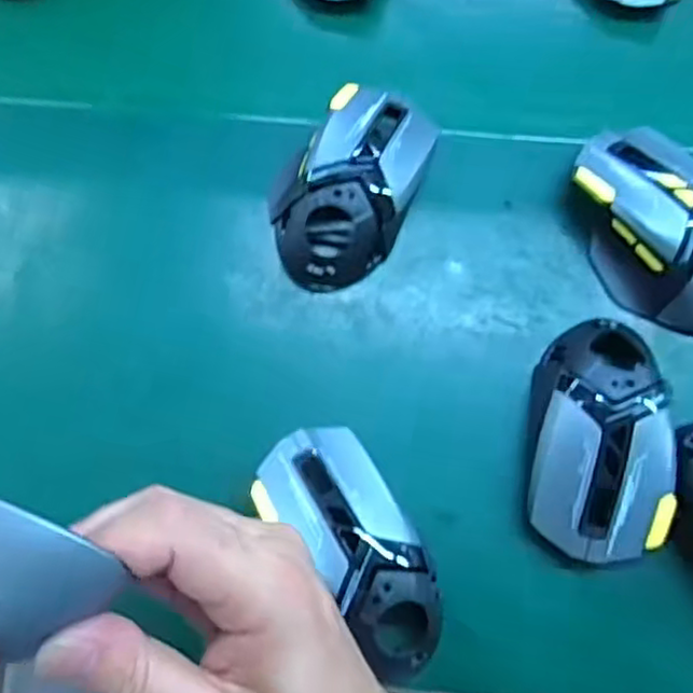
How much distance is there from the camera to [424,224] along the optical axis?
1.335ft

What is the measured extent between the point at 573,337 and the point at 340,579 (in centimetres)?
17.2

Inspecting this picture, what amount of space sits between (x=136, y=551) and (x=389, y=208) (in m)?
0.227

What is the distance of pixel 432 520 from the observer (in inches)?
14.68

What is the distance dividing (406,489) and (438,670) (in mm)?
84

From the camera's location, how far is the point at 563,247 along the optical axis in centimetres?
40.7

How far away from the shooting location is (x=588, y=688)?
14.28 inches

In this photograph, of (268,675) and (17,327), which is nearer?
(268,675)

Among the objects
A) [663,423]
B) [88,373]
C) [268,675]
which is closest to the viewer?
[268,675]

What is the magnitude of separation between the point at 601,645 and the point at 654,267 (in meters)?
0.188

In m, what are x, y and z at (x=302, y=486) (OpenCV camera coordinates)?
(-0.022, 0.067, 0.348)

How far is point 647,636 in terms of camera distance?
361mm

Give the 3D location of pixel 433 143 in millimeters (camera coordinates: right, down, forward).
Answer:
(49, -115, 405)

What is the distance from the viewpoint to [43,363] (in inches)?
15.06

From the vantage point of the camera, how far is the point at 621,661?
36.2cm

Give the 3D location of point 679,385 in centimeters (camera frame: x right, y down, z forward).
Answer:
(17.6, 2.0, 39.8)

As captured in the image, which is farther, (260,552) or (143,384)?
(143,384)

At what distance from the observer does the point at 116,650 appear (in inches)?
8.48

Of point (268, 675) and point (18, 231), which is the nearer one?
point (268, 675)

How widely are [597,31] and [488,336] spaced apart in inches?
8.87

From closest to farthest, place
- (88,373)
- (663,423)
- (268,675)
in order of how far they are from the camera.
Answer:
(268,675), (663,423), (88,373)

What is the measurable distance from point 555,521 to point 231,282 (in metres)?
0.206

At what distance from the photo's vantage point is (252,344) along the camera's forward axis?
0.395 metres
